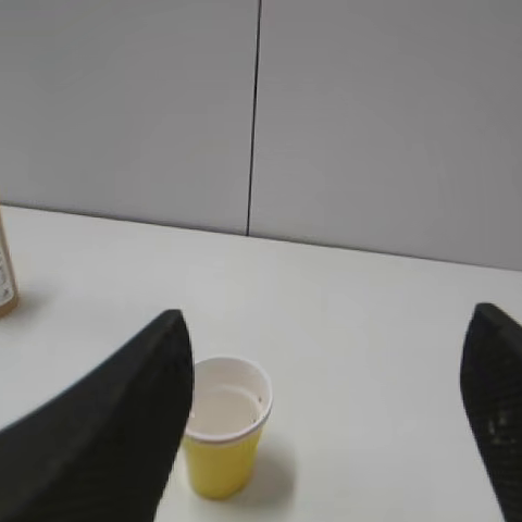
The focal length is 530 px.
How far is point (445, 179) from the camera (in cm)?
61.6
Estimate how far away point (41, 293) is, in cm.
53.7
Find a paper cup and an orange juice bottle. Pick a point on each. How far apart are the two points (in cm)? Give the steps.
Paper cup: pixel (233, 397), depth ≈ 39.1 cm
Orange juice bottle: pixel (1, 288), depth ≈ 48.9 cm
Gap in the image plane ≈ 23.9 cm
Depth gap = 48.9 - 39.1 = 9.8 cm
Distance = sqrt(gap in the image plane^2 + depth gap^2) = sqrt(23.9^2 + 9.8^2) = 25.8 cm
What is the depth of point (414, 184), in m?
0.62
